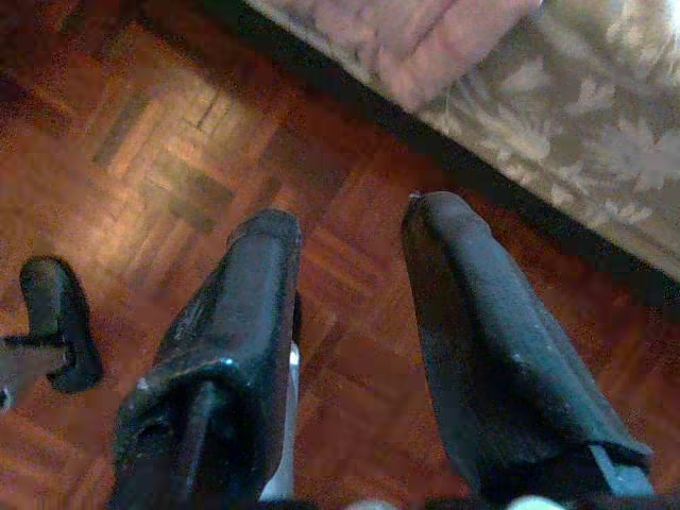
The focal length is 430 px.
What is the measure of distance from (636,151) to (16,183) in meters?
0.774

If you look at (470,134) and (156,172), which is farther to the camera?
(156,172)

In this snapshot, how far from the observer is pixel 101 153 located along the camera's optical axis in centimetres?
62.9

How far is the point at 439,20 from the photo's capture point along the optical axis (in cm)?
33.9

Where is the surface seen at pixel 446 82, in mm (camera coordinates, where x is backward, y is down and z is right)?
(-405, -161, 104)

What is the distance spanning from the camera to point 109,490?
26.06 inches

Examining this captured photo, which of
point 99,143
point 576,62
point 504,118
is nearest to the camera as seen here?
point 576,62

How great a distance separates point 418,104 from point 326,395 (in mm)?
469

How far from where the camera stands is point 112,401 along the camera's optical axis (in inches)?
25.76

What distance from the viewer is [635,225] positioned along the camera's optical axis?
477mm

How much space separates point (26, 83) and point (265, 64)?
1.122 feet

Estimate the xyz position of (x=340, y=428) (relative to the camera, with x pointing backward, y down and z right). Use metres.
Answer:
(-0.699, 0.290, 0.005)

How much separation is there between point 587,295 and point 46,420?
0.887 m

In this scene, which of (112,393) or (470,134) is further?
(112,393)

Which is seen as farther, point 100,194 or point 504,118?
point 100,194

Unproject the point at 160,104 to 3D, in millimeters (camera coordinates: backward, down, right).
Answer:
(-630, -218, -261)

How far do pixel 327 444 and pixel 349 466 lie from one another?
0.178 feet

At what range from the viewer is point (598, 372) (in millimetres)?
738

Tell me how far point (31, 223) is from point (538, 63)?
685 mm

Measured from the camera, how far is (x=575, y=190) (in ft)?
1.563

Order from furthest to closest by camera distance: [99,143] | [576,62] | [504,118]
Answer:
[99,143], [504,118], [576,62]

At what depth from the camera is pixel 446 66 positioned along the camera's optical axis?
1.262 feet

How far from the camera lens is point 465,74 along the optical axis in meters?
0.385
